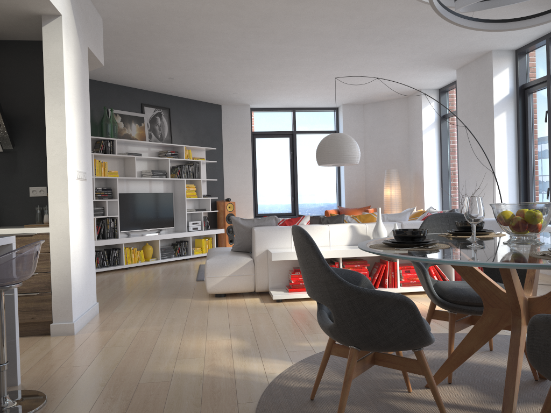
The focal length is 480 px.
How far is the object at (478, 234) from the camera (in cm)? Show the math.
Edge pixels: (439, 235), (506, 233)
True span ≈ 38.2 cm
Span in pixels = sqrt((506 - 439)^2 + (235 - 233)^2) = 67 px
Distance = focal length * true span / span in pixels = 480 * 38.2 / 67 = 273.7 cm
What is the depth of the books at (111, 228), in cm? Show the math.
Edge pixels: (111, 218), (112, 238)
True span ≈ 31.0 cm
Span in pixels = sqrt((112 - 111)^2 + (238 - 218)^2) = 20 px
Distance = focal length * true span / span in pixels = 480 * 31.0 / 20 = 744.0 cm
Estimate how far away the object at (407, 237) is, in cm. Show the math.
Edge pixels: (383, 241), (438, 241)
True span ≈ 25.4 cm
Span in pixels = 438 - 383 = 55 px
Distance = focal length * true span / span in pixels = 480 * 25.4 / 55 = 221.7 cm
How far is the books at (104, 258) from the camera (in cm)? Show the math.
Edge pixels: (103, 250), (103, 267)
True span ≈ 26.4 cm
Span in pixels = 267 - 250 = 17 px
Distance = focal length * true span / span in pixels = 480 * 26.4 / 17 = 745.4 cm
